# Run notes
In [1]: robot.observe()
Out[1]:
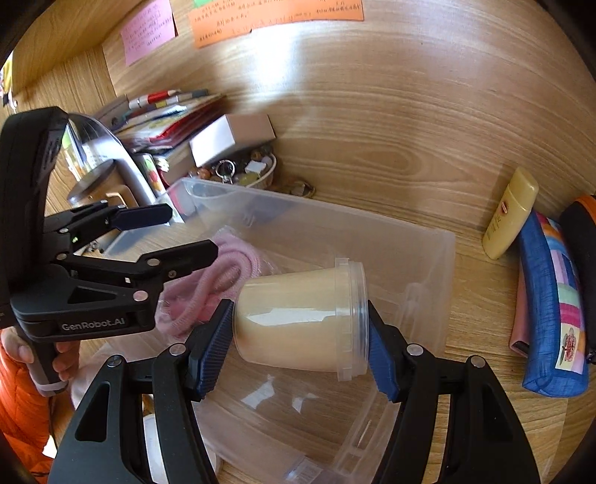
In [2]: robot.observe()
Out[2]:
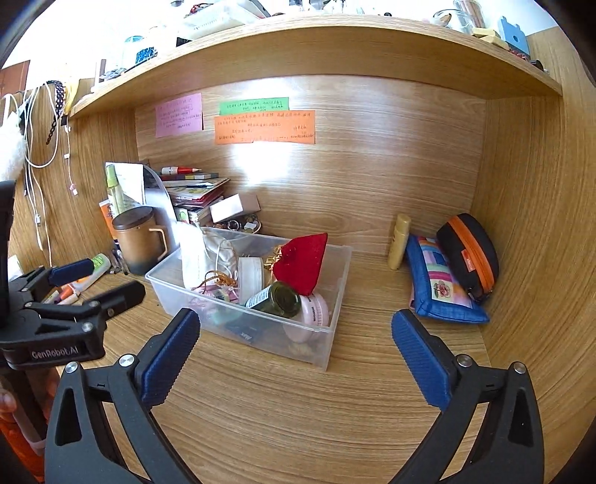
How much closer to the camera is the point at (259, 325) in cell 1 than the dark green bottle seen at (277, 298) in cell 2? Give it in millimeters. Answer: 125mm
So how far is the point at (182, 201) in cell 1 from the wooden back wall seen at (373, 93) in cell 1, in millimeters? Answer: 235mm
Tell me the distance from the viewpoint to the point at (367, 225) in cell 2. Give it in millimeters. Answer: 434mm
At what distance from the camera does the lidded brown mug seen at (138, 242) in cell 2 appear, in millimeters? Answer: 353mm
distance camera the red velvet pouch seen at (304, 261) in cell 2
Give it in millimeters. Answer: 277mm
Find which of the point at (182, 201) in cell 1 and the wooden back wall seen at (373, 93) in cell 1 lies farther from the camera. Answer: the point at (182, 201) in cell 1
